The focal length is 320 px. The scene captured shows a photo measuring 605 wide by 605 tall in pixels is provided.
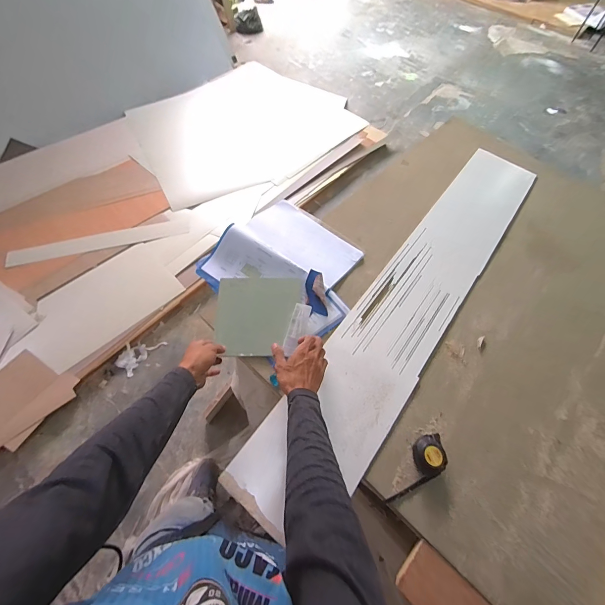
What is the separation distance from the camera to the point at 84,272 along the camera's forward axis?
161.9 centimetres

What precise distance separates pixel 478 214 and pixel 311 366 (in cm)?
74.5

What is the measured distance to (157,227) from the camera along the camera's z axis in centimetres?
176.5

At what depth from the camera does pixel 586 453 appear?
0.665 metres

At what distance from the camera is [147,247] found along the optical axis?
5.619ft

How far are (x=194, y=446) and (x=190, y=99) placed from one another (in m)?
2.332

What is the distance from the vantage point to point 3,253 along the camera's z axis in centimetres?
163.3

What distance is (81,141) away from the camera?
6.490 feet

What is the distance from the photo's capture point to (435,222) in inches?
37.57

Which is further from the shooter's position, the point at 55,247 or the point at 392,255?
the point at 55,247

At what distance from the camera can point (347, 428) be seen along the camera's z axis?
663 millimetres

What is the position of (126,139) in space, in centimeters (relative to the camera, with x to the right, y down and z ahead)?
(-110.1, -102.1, 202.6)

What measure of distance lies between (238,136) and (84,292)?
145.7cm

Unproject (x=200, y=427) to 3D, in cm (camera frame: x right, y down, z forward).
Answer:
(-43.5, 53.4, 138.3)

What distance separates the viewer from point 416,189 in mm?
1000

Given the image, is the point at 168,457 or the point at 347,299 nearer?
the point at 347,299

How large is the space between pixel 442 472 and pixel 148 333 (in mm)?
1375

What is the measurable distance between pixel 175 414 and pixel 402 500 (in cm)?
44.3

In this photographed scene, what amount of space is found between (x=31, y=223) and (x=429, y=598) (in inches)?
88.67

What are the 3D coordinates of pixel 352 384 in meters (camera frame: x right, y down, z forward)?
(0.110, 0.181, 0.710)

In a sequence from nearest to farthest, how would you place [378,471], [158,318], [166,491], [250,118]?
[378,471]
[166,491]
[158,318]
[250,118]

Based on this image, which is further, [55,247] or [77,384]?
[55,247]

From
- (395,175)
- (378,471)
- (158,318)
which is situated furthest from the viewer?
(158,318)
